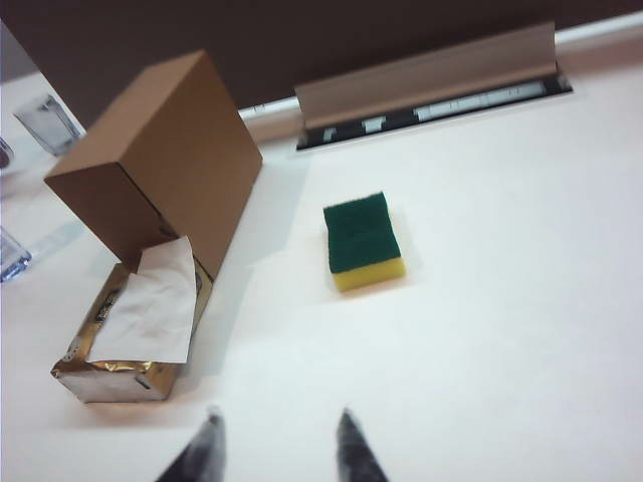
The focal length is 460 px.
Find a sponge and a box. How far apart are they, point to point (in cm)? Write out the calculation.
Sponge: at (365, 256), depth ≈ 43.8 cm
Box: at (164, 170), depth ≈ 46.0 cm
Gap across the image ≈ 21.8 cm
Depth gap = 46.0 - 43.8 = 2.2 cm
Total distance = √(gap across the image² + depth gap²) = √(21.8² + 2.2²) = 21.9 cm
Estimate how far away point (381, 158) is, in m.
0.599
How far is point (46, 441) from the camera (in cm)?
43.3
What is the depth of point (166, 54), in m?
0.714
